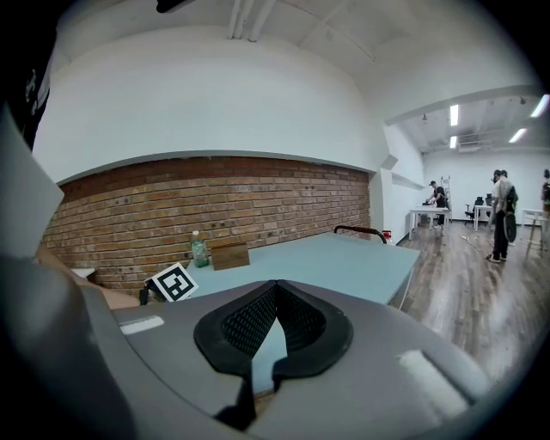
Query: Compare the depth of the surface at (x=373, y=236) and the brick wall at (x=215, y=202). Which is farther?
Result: the surface at (x=373, y=236)
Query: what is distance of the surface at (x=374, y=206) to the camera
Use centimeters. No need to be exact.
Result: 147 cm
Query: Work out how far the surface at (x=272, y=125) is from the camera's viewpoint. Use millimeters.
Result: 785 mm
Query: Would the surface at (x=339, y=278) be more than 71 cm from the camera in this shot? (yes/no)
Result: no
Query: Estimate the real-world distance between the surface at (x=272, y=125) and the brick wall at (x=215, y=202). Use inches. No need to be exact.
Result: 26 in
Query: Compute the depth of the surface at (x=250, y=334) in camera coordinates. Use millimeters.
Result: 69 mm
